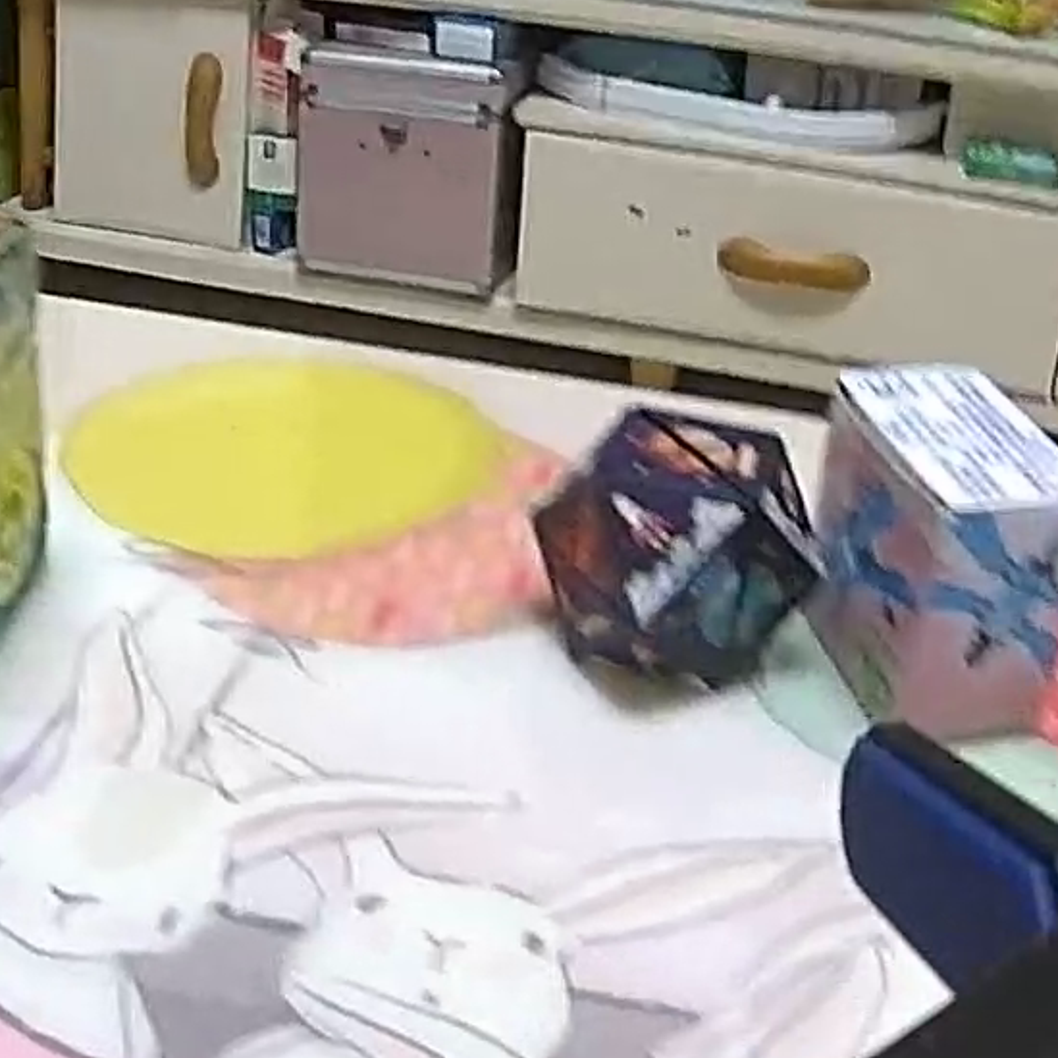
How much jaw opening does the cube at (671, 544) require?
Approximately 66 mm
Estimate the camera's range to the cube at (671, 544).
Approximately 299 mm
